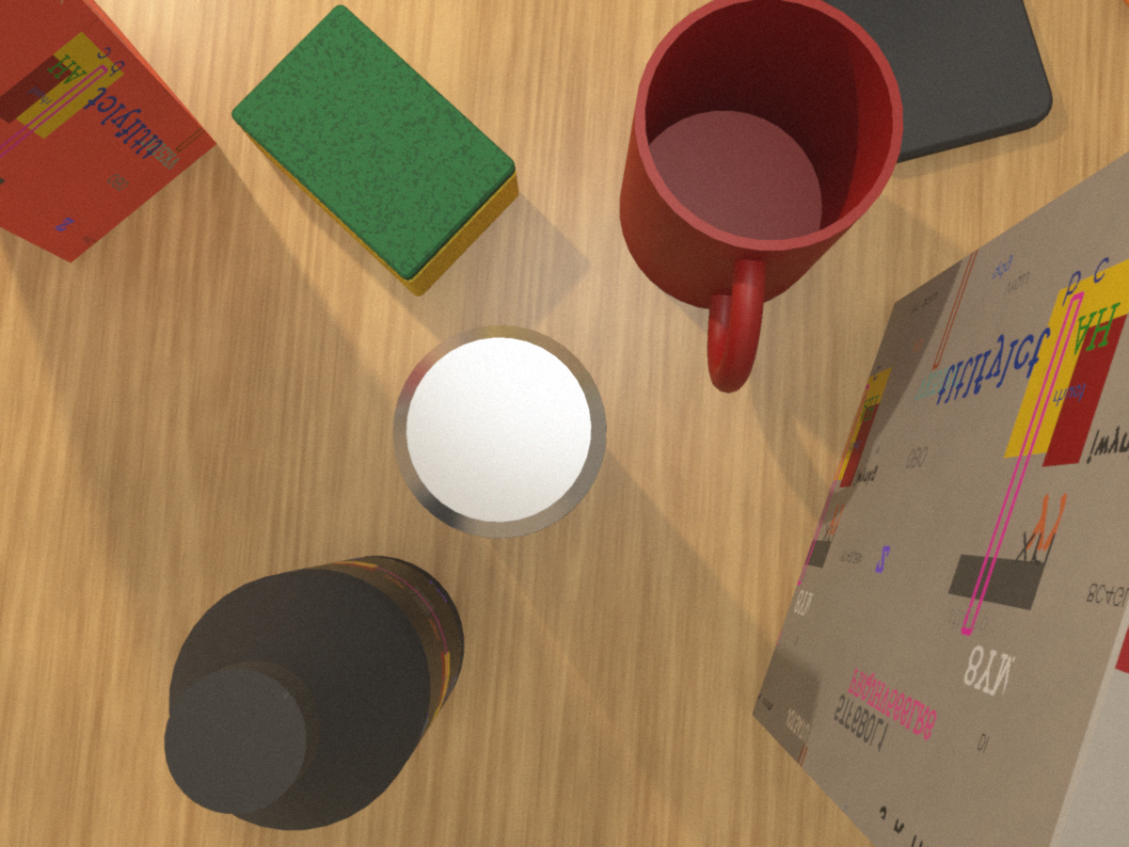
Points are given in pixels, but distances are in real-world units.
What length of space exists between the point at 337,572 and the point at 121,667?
0.481ft

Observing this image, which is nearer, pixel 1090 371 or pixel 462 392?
pixel 1090 371

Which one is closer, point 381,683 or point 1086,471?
point 1086,471

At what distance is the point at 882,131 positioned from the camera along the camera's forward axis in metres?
0.32

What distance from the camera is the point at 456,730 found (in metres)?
0.38

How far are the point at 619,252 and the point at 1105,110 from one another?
0.19m

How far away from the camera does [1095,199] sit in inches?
9.47

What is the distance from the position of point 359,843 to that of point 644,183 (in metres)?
0.25

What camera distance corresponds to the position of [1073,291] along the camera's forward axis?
0.768 feet

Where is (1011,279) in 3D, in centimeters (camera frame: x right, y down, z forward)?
(11.6, -3.7, 27.7)

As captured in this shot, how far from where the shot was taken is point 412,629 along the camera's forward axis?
0.29 meters

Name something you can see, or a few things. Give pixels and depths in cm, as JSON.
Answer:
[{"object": "bottle", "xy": [310, 690], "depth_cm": 24.2}, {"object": "mug", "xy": [754, 158], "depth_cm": 39.8}]

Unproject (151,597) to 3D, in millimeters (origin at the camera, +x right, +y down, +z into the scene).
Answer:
(-151, 63, 389)

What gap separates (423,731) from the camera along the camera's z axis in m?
0.29

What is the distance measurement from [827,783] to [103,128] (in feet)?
0.97

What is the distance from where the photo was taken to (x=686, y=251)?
0.33 meters

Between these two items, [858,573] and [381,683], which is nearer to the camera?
[381,683]

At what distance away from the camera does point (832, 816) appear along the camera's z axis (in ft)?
1.25
